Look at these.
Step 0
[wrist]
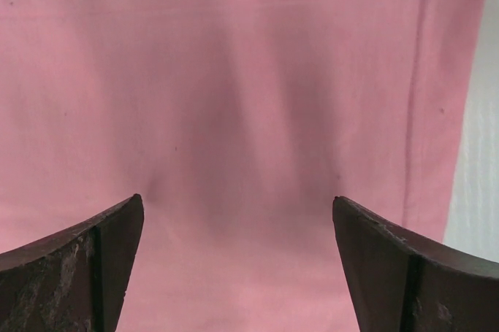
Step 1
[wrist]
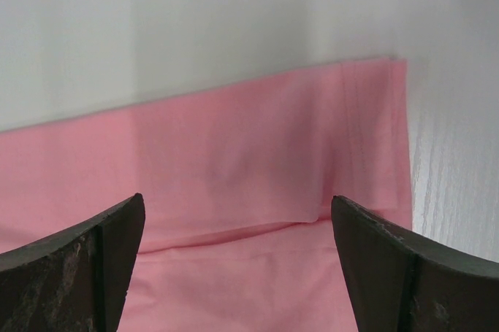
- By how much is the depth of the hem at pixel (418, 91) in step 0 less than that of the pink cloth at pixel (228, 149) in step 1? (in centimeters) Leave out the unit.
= 7
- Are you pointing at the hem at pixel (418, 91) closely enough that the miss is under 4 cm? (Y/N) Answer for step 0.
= N.
